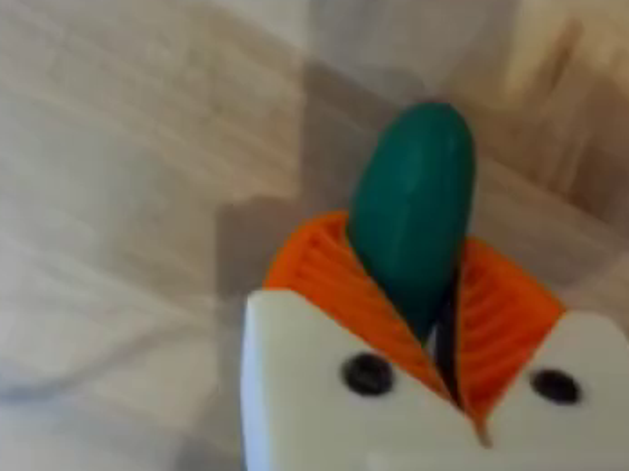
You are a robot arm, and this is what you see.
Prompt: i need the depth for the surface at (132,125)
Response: Roughly 7.4 in.

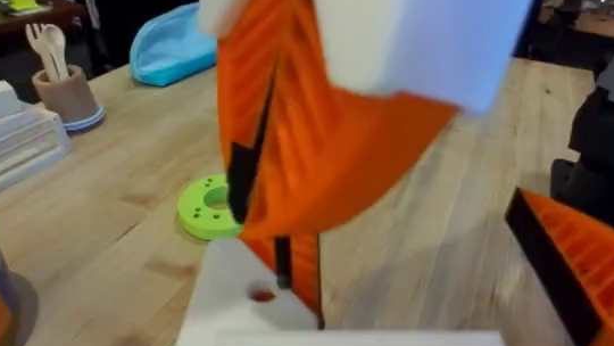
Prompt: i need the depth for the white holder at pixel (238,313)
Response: Roughly 4.6 in.

